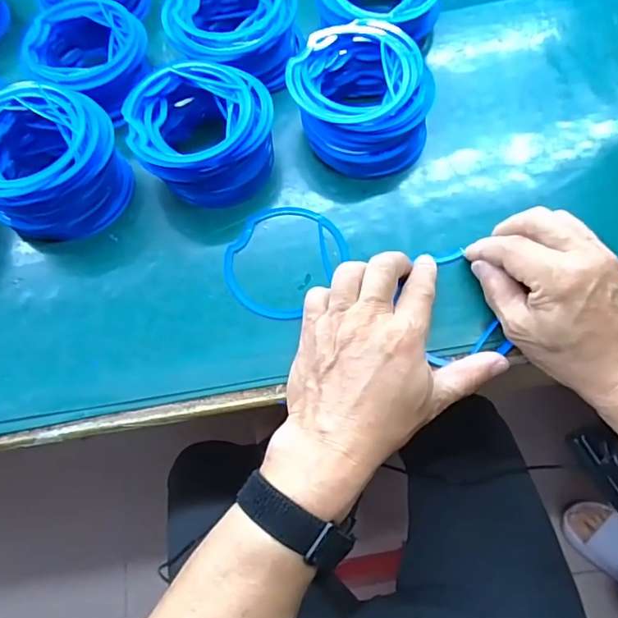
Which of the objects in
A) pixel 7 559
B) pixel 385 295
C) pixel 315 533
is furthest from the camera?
pixel 7 559

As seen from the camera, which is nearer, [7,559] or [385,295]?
[385,295]

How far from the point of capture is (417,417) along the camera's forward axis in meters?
0.307

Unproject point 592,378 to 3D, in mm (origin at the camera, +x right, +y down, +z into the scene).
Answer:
(173, 42, 298)

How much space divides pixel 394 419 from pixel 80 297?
0.252m

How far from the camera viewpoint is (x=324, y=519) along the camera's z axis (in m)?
0.281

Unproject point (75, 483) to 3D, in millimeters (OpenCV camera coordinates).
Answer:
(-817, 613, 1727)

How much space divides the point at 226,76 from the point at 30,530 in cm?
181.7

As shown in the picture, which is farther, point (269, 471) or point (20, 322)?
point (20, 322)

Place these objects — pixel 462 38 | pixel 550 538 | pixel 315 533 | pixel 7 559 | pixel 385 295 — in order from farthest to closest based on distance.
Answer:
pixel 7 559 → pixel 550 538 → pixel 462 38 → pixel 385 295 → pixel 315 533

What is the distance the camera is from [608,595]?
0.955 metres

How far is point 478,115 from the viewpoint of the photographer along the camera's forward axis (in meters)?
0.422

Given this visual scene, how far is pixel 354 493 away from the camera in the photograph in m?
0.289

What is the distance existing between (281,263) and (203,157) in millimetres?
97

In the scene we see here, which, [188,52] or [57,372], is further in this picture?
[188,52]

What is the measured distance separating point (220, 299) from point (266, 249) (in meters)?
0.054

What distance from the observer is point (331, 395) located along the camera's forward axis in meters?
0.308

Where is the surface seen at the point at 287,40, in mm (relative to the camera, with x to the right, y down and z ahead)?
(-19, -239, 440)

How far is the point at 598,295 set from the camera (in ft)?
0.944

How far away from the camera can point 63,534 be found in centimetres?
173.3

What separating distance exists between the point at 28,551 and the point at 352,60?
1.890 metres

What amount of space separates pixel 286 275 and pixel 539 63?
30.0 cm

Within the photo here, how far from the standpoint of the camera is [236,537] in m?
0.281
